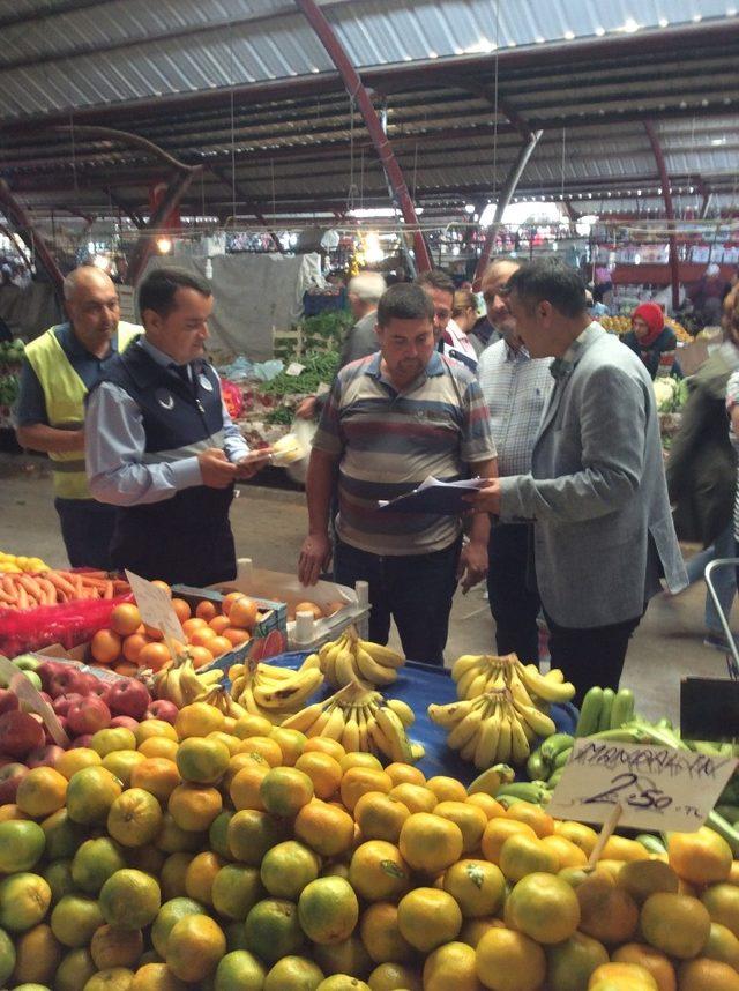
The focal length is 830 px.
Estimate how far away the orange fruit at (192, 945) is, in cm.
107.8
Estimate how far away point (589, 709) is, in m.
1.757
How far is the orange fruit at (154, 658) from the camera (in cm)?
212.5
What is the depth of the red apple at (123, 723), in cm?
159.3
